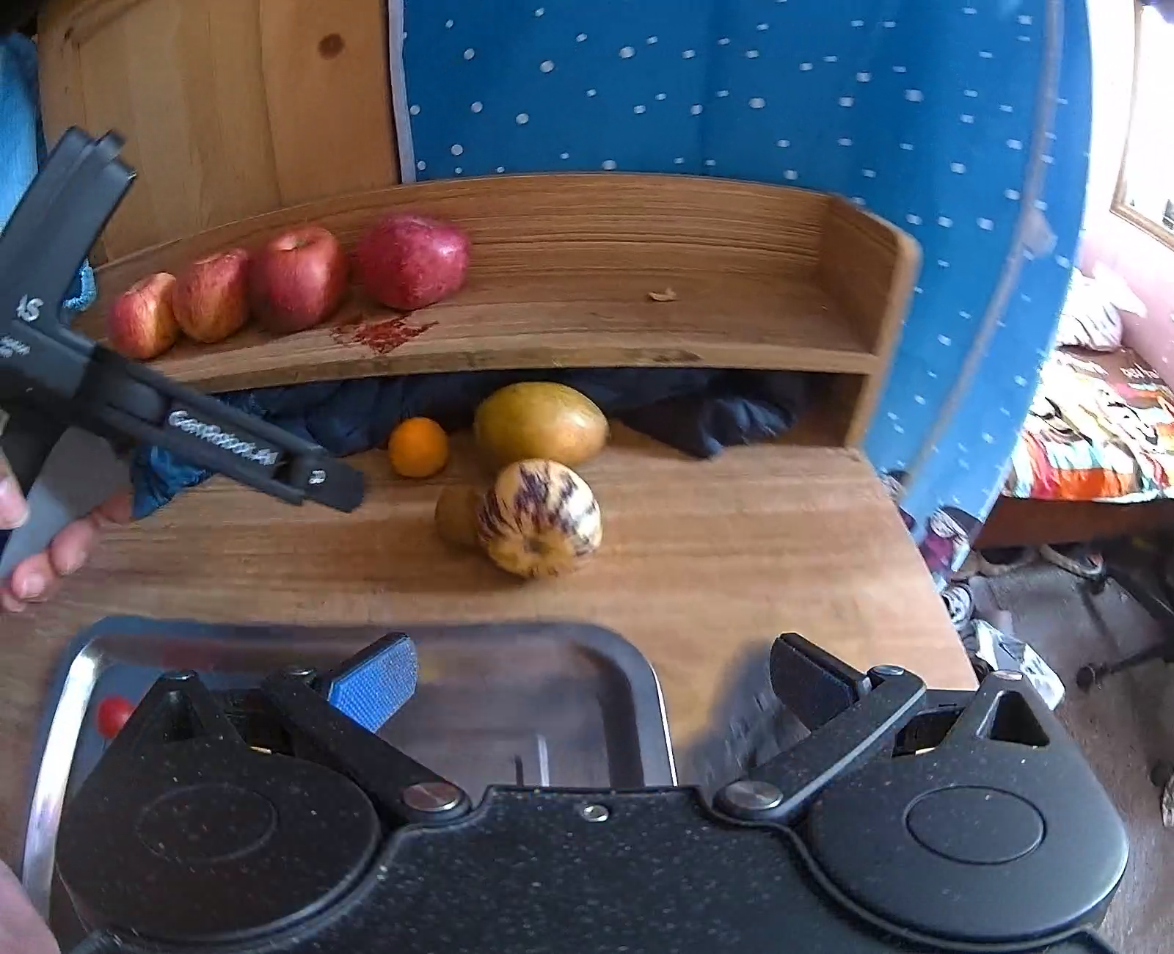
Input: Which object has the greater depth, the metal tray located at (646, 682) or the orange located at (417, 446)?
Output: The orange
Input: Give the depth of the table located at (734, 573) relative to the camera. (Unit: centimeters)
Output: 25.4 centimeters
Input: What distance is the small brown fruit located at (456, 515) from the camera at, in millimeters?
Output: 255 millimeters
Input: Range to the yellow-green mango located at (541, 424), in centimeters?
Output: 26.6 centimeters
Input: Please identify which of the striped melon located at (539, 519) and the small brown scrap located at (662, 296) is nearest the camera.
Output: The striped melon
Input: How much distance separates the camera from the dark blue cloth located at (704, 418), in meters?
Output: 0.307 meters
